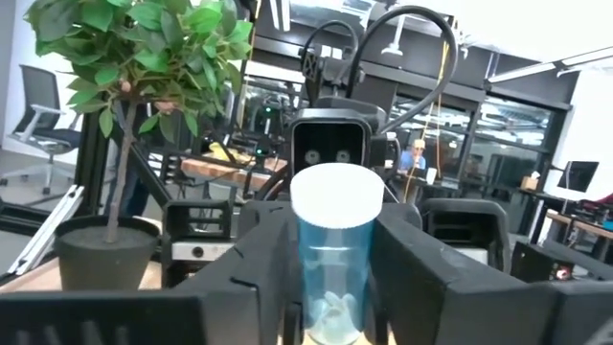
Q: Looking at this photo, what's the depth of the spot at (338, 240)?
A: About 8.5 cm.
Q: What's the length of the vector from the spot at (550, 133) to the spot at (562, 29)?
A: About 168.2 cm.
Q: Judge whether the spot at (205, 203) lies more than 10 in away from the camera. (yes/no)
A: No.
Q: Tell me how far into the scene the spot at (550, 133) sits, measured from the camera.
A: About 457.6 cm.
